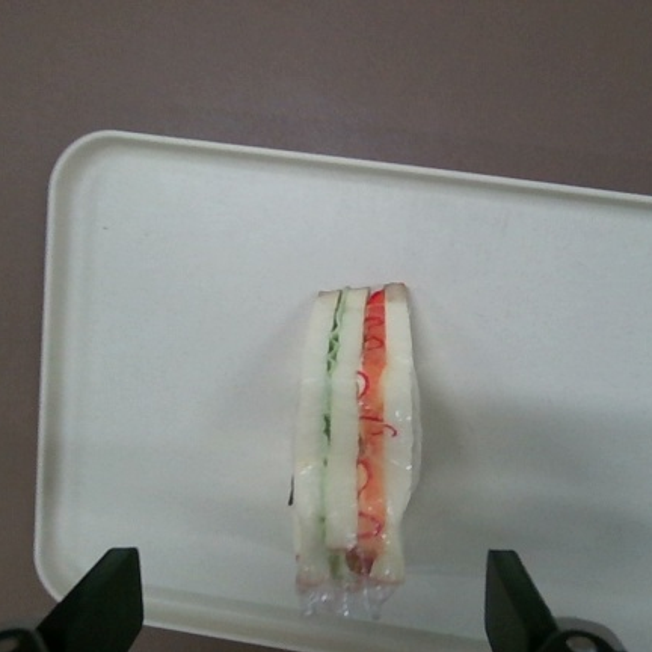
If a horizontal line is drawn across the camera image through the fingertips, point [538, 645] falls below it.
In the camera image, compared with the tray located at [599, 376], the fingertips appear lower.
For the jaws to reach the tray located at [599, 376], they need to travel 136 millimeters right, 26 millimeters up and 143 millimeters forward.
